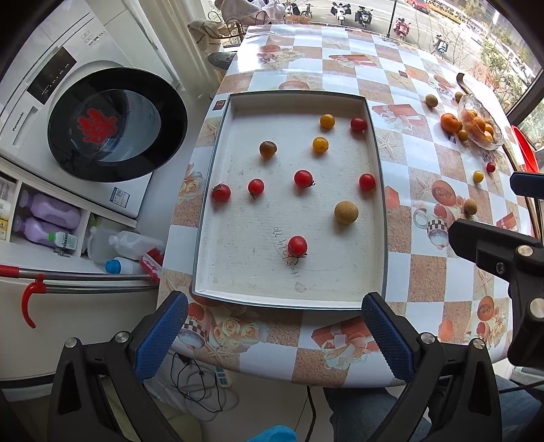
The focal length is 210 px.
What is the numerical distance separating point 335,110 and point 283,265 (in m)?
0.25

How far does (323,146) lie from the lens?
0.820 ft

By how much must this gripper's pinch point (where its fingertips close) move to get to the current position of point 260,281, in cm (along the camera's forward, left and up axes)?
(10.9, 1.5, -2.2)

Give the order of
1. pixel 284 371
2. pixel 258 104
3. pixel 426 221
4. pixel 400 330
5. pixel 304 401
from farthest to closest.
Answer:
pixel 304 401 → pixel 258 104 → pixel 426 221 → pixel 284 371 → pixel 400 330

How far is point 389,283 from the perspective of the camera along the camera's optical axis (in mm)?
224

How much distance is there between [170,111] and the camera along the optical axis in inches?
18.85

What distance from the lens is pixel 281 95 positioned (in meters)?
0.27

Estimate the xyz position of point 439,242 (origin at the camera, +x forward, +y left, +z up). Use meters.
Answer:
(0.224, -0.229, -0.014)

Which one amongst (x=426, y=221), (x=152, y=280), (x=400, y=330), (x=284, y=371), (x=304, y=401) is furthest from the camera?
(x=304, y=401)

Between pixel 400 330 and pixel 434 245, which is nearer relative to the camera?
pixel 400 330

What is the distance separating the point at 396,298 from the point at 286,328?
140mm

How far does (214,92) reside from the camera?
1.02 meters

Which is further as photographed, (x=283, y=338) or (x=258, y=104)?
(x=258, y=104)

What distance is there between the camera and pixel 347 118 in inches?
10.79

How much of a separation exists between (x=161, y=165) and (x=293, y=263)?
693mm

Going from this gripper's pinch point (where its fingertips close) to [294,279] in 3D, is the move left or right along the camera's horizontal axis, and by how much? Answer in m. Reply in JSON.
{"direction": "right", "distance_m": 0.023}

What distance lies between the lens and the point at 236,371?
0.23 metres

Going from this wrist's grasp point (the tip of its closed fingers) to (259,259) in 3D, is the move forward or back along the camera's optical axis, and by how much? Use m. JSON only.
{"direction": "forward", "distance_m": 0.114}

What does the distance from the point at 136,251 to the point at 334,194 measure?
75.0 cm

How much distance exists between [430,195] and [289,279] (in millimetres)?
235

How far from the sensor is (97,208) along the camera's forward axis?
639 millimetres

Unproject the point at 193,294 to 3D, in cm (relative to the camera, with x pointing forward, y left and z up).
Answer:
(24.6, 10.3, -8.0)

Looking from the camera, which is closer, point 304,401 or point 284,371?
point 284,371

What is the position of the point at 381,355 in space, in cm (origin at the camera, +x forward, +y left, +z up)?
(20.0, -13.2, -15.1)

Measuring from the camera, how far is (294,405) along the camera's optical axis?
2.182 feet

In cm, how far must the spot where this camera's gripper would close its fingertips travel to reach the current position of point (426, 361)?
9.9

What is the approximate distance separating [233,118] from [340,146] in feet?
0.56
